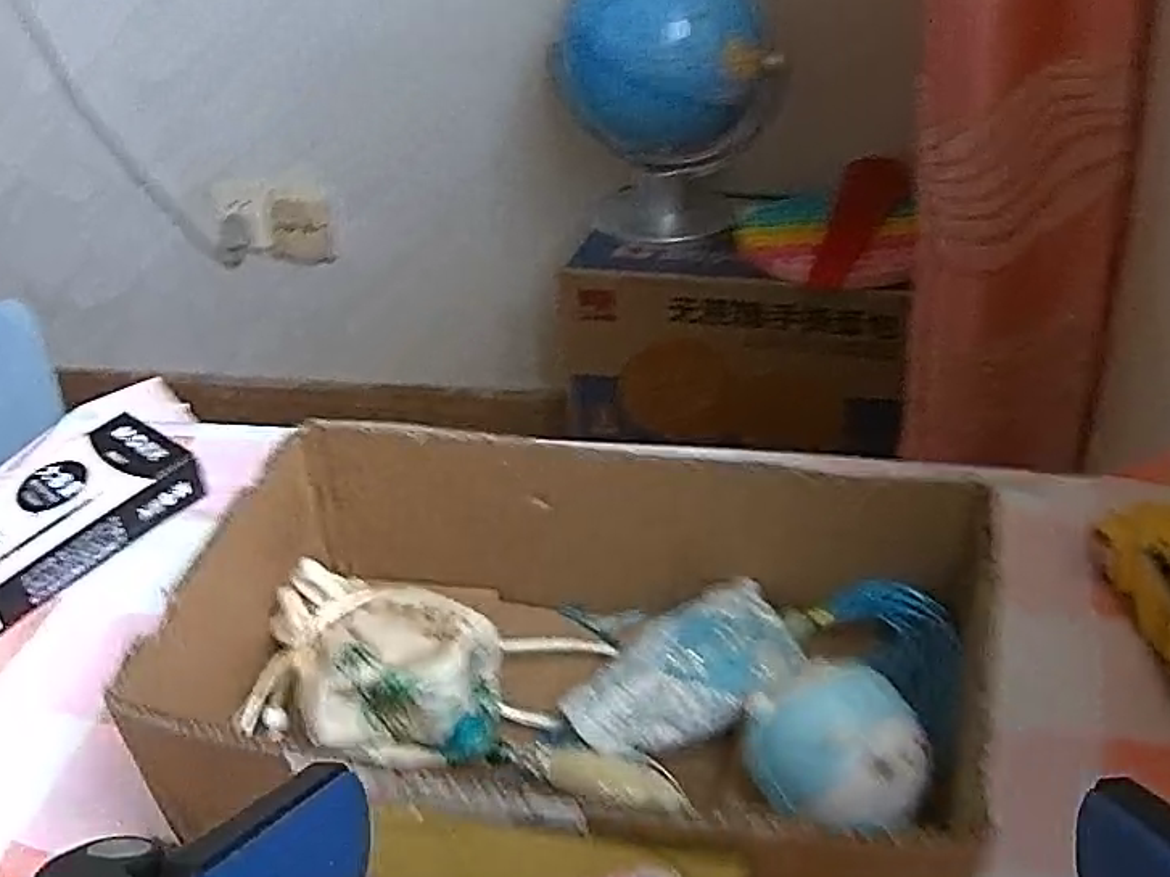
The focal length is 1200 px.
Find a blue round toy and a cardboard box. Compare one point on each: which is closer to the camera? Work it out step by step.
Blue round toy: at (665, 61), depth ≈ 98.6 cm
Cardboard box: at (593, 527), depth ≈ 38.3 cm
Comparison: 38.3 < 98.6
Closer: cardboard box
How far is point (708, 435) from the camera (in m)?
1.15
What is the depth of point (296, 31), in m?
1.20
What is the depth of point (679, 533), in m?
0.38
